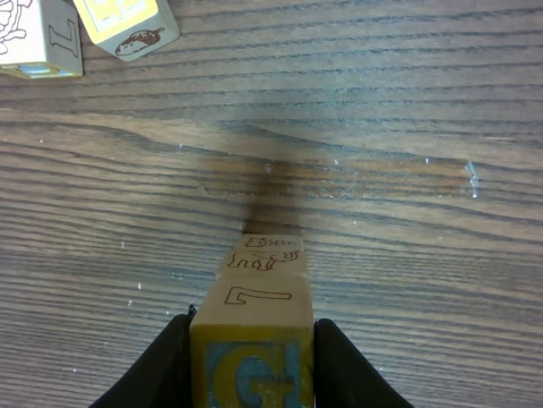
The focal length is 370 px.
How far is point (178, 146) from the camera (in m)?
0.177
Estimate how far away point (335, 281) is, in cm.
18.0
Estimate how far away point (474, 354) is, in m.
0.180
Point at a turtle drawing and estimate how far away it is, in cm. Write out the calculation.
Location: (144, 39)
Edges: (116, 51), (163, 29)
Span in the image = √((163 - 116)² + (51 - 29)²) = 52 px
Real span ≈ 2.3 cm
Distance from the camera = focal length × real span / span in the image = 370 × 2.3 / 52 = 16.4 cm
